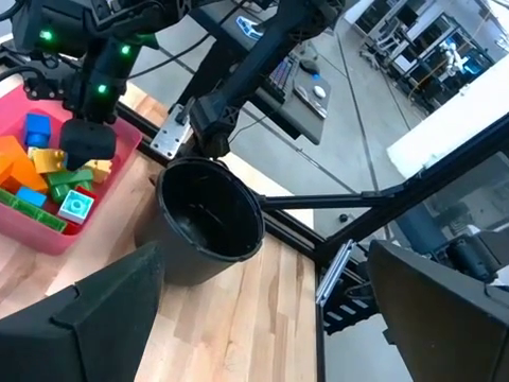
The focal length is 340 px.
the small blue block near column 29, row 195 observed depth: 441 mm
end effector lateral offset to the small blue block near column 29, row 195: 282 mm to the left
